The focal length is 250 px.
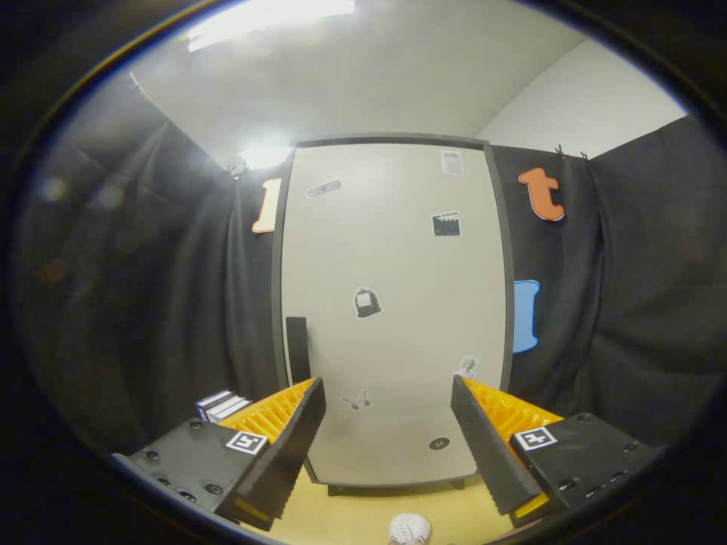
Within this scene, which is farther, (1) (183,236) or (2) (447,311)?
(1) (183,236)

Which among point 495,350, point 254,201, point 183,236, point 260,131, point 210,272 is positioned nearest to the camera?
point 495,350

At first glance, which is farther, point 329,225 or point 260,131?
point 260,131

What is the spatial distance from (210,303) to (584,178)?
1.68 metres

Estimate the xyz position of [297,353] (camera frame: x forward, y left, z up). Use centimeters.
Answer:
(31.6, 9.2, -12.5)

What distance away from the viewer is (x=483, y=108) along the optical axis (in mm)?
1470

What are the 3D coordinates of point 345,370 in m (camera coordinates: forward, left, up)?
(0.333, 0.029, -0.162)

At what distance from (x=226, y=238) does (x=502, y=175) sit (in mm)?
1189

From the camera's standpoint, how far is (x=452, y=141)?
0.39 meters

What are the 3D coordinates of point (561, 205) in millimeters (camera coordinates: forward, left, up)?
(724, -774, 324)

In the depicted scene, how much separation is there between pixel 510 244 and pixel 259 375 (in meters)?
0.96

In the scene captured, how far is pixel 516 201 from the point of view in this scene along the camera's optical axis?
2.577 feet

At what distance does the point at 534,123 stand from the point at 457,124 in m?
0.90

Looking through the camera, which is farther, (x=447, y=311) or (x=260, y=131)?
(x=260, y=131)

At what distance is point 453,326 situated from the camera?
0.34 metres

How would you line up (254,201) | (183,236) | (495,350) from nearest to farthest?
(495,350)
(183,236)
(254,201)

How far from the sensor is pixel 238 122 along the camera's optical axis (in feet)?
5.28

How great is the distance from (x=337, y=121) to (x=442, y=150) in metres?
1.96

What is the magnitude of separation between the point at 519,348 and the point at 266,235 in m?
1.12

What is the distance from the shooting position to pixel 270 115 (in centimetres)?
161.5

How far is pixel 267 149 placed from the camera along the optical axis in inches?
83.93

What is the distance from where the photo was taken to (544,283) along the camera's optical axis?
732 millimetres

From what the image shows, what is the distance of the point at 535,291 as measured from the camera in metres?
0.73
